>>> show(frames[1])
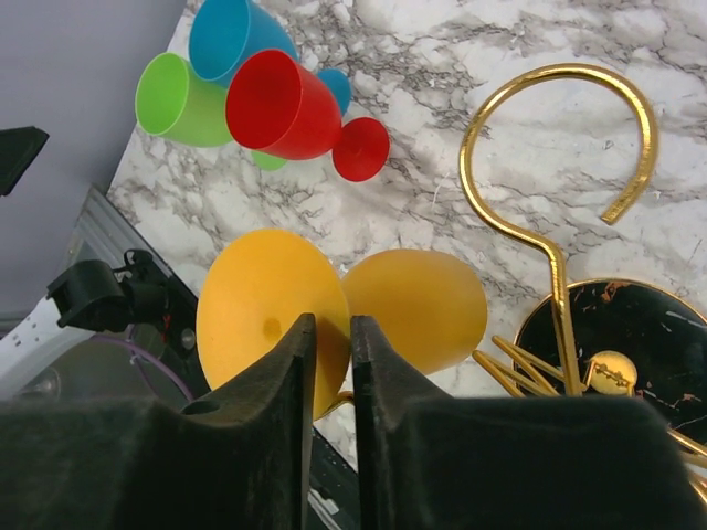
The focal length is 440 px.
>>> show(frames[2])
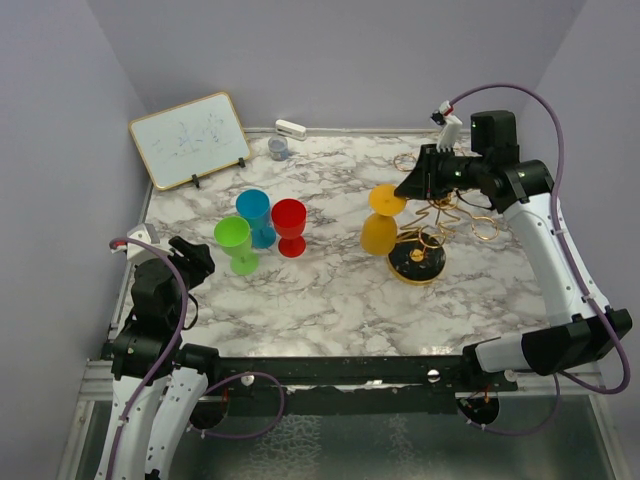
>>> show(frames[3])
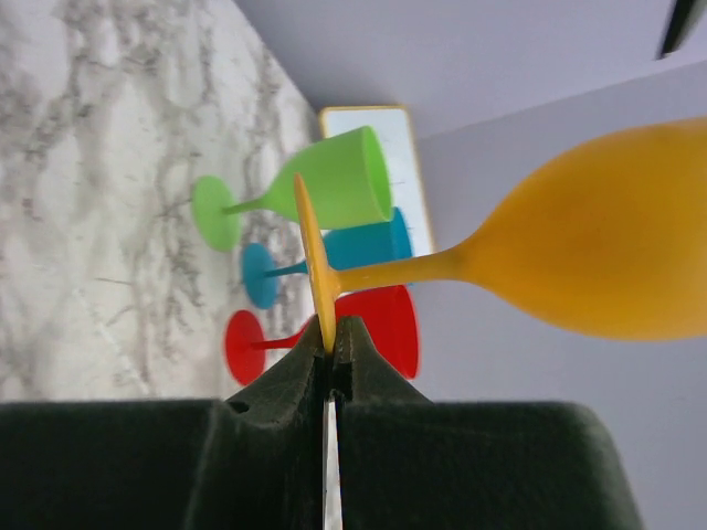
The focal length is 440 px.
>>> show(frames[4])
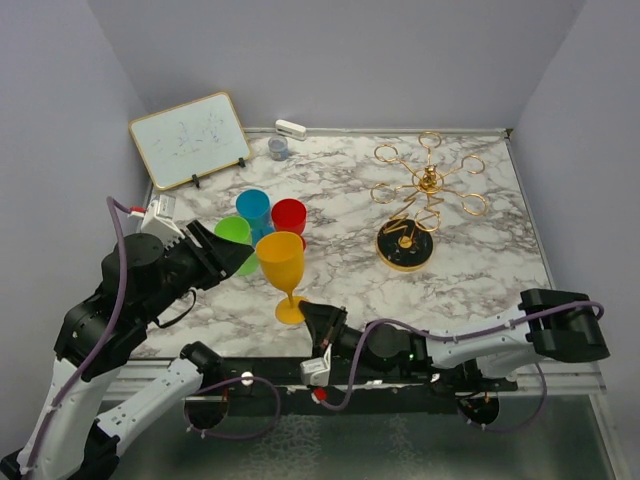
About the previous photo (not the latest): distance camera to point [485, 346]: 31 inches.
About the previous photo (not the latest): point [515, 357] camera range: 30 inches.
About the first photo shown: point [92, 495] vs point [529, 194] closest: Point [92, 495].
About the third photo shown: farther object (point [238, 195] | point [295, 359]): Point [238, 195].
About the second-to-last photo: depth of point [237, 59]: 20 inches.
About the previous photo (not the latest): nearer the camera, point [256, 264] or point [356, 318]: Point [356, 318].
